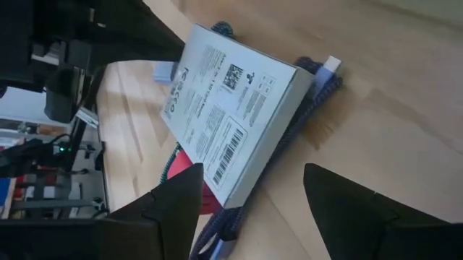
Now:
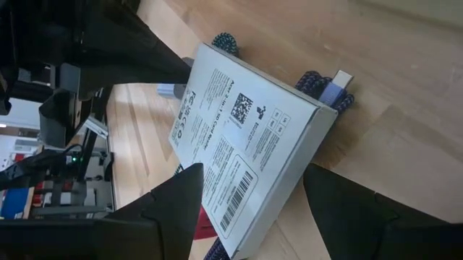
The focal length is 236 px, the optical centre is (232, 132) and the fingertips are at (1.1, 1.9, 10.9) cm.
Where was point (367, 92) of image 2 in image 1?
[354, 76]
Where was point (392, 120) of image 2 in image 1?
[376, 101]
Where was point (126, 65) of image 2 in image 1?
[130, 43]
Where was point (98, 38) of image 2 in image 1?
[109, 16]
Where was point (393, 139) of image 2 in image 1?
[378, 117]
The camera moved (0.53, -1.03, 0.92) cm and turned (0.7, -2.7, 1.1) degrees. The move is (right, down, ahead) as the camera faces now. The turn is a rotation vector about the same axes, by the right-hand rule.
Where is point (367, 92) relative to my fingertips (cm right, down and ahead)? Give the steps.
Match in image 1: (354, 76)
Lens distortion: small
With the camera's turn undone = (354, 76) rotated by (-0.7, 2.7, -1.1) degrees = (367, 75)
Disparity in y = 75 - 92 = -17 px
Pixels from centre = 75 - 132 = -57 px
Depth = (focal length × move down - pixels from centre × move ahead) / disparity = (236 × (-1.03) - (-57) × 0.92) / (-17) = (-243.08 - (-52.44)) / (-17) = -190.64 / (-17) = 11.2 cm
Right of the camera = (x - centre x) × depth / focal length = (367 - 232) × 11.2 / 236 = 6.4 cm
Down from the camera = (y - centre y) × depth / focal length = (92 - 132) × 11.2 / 236 = -1.9 cm
Offset = (right, down, depth) - fingertips = (6.4, -1.9, 11.2) - (1.1, 1.9, 10.9) = (5.3, -3.8, 0.3) cm
If I closed now, would that point be between the fingertips? no
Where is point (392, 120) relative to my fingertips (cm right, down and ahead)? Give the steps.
Match in image 1: (376, 101)
Lens distortion: small
With the camera's turn undone = (376, 101) rotated by (-0.7, 2.7, -1.1) degrees = (391, 100)
Disparity in y = 100 - 120 = -20 px
Pixels from centre = 100 - 132 = -32 px
Depth = (focal length × move down - pixels from centre × move ahead) / disparity = (236 × (-1.03) - (-32) × 0.92) / (-20) = (-243.08 - (-29.44)) / (-20) = -213.64 / (-20) = 10.7 cm
Right of the camera = (x - centre x) × depth / focal length = (392 - 232) × 10.7 / 236 = 7.3 cm
Down from the camera = (y - centre y) × depth / focal length = (120 - 132) × 10.7 / 236 = -0.5 cm
Offset = (right, down, depth) - fingertips = (7.3, -0.5, 10.7) - (1.1, 1.9, 10.9) = (6.2, -2.4, -0.2) cm
If I closed now, would that point be between the fingertips? no
